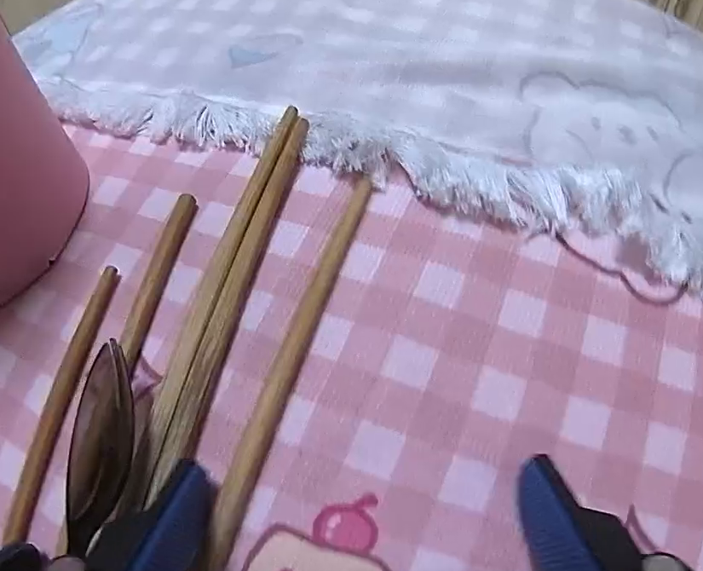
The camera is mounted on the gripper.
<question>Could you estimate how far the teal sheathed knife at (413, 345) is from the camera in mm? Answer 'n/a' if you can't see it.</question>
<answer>n/a</answer>
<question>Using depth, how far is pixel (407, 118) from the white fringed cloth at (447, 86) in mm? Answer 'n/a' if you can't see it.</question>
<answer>around 25 millimeters</answer>
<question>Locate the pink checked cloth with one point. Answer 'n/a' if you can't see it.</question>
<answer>(531, 400)</answer>
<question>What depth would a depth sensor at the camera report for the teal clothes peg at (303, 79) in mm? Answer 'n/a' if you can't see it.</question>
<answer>n/a</answer>
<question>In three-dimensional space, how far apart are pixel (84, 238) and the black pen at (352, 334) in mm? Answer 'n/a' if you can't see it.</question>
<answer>n/a</answer>
